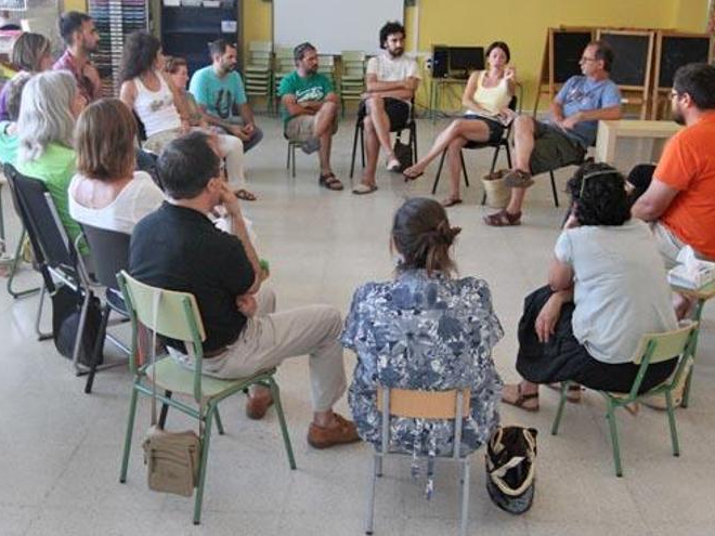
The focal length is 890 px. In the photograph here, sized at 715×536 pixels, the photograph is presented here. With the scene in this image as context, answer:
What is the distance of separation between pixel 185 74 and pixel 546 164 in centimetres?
240

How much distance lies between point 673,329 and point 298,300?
6.21 ft

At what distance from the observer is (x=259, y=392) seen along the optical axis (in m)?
3.08

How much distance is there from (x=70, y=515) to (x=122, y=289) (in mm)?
649

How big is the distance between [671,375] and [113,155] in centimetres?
192

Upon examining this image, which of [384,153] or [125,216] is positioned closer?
[125,216]

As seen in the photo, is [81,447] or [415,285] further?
[81,447]

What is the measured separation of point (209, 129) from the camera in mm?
5784

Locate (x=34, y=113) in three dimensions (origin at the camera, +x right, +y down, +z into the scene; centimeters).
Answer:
(-122, -59, 340)

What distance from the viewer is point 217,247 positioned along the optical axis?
7.81ft

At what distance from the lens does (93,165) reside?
2.96m

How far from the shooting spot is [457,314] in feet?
7.44

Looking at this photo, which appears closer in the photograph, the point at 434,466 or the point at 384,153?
the point at 434,466

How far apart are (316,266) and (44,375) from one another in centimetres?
161

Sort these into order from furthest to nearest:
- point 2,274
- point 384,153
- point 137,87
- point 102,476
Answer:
point 384,153 > point 137,87 > point 2,274 > point 102,476

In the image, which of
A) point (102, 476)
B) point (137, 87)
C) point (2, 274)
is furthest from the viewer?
point (137, 87)

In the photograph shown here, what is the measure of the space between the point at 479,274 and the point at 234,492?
7.36 feet

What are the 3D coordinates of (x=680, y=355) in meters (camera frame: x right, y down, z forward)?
(1.00, 0.27, 2.76)

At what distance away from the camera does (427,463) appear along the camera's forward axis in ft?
8.80

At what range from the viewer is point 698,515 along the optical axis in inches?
101

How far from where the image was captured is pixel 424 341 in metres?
2.25

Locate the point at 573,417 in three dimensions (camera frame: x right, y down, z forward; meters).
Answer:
(0.76, 0.52, 3.12)

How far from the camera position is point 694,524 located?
2533 mm
